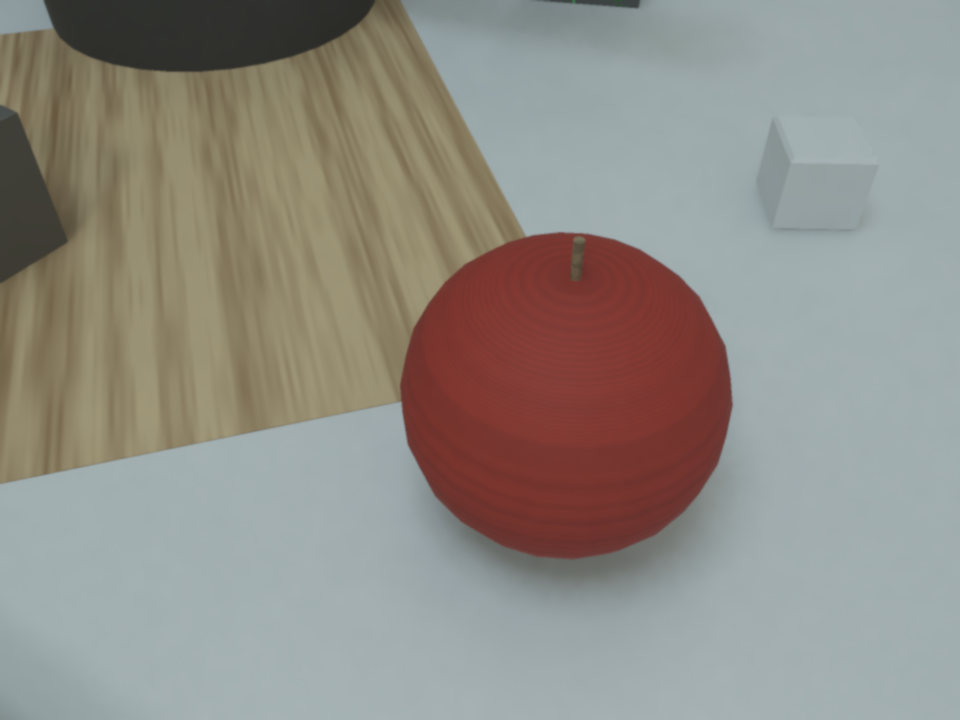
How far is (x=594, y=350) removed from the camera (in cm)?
18.8

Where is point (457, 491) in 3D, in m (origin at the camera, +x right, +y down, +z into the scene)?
(-0.005, 0.029, 0.202)

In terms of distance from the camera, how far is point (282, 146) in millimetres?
372

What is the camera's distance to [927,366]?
28.4cm

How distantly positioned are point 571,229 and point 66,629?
20.9cm

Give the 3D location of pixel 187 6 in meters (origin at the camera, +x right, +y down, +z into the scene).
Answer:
(-0.127, -0.153, 0.394)

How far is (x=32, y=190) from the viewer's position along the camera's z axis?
0.999 feet

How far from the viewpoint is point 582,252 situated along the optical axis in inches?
7.57

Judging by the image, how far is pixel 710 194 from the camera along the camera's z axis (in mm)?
350

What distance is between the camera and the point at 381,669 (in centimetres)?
21.2

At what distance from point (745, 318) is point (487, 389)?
0.462 ft

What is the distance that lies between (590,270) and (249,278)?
152 mm

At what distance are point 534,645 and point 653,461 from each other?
59 mm

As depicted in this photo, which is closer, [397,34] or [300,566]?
[300,566]

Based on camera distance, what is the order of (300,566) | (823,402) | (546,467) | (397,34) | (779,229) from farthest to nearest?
(397,34) > (779,229) > (823,402) > (300,566) > (546,467)

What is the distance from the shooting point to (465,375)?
19.3cm

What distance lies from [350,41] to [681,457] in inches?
12.54

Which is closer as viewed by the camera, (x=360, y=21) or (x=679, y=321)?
(x=679, y=321)

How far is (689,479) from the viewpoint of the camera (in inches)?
7.84

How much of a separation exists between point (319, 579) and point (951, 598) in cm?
15.8

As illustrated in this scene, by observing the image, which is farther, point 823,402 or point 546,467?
point 823,402

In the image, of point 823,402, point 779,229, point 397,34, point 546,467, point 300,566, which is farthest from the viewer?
point 397,34

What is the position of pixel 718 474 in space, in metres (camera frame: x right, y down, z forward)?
(0.067, 0.032, 0.254)
